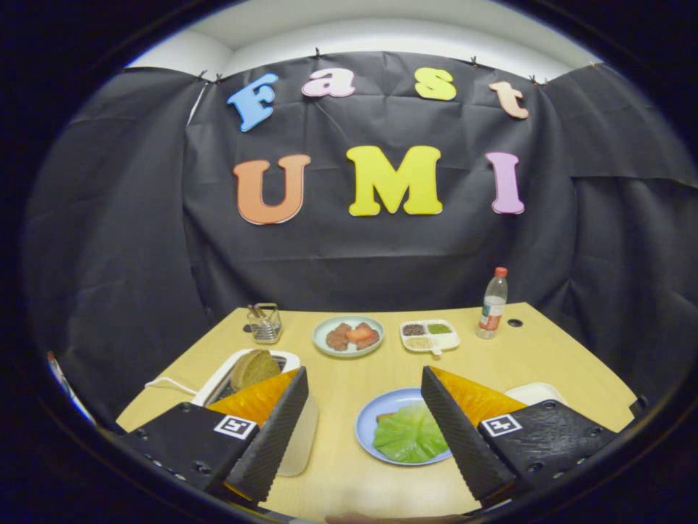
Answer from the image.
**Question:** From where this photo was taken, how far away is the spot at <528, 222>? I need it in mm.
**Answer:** Its depth is about 778 mm.

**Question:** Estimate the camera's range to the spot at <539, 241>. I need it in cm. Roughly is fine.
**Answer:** Approximately 78 cm.

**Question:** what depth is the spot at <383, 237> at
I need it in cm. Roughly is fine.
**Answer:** Maybe 87 cm.

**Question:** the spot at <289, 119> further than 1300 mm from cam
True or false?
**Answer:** False

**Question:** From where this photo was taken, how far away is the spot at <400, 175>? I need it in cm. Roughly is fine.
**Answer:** Approximately 81 cm.

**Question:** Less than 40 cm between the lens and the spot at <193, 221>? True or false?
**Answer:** False

